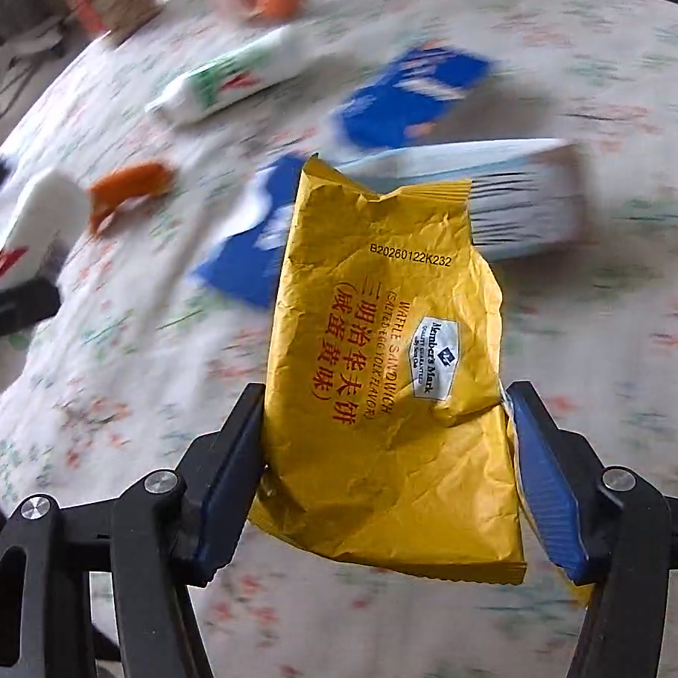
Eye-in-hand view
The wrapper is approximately 0.057 metres in width.
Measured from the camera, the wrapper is 0.111 metres away.
